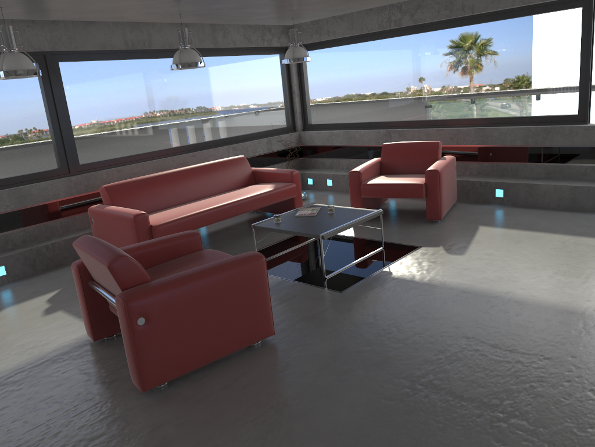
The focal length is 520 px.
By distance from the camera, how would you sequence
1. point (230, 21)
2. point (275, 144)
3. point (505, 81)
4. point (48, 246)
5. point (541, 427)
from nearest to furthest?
1. point (541, 427)
2. point (48, 246)
3. point (230, 21)
4. point (505, 81)
5. point (275, 144)

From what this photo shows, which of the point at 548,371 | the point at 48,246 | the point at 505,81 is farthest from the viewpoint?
the point at 505,81

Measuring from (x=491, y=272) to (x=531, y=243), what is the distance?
93 cm

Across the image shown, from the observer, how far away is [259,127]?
887cm

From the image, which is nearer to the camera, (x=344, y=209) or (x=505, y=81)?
(x=344, y=209)

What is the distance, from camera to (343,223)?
511cm

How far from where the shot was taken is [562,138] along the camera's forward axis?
255 inches

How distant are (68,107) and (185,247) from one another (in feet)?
10.9

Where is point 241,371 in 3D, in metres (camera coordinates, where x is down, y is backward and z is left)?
(0.97, -3.41, 0.37)

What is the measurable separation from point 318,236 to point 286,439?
2339 mm

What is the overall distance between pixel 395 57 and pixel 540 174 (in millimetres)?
2795

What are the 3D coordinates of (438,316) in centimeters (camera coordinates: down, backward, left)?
(70, -389, -106)

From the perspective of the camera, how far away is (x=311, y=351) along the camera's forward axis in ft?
11.7

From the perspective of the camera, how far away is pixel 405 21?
7.49m

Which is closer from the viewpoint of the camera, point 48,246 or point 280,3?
point 280,3

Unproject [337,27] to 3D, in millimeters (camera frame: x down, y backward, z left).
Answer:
(-3154, -8287, -649)

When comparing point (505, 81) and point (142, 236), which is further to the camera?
point (505, 81)

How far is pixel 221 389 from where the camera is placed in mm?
3216

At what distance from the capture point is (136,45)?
22.6 feet

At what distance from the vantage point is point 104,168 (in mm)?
6801

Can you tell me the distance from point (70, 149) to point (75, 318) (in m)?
2.74

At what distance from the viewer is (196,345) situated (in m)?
3.36

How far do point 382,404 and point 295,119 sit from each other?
7.12 m
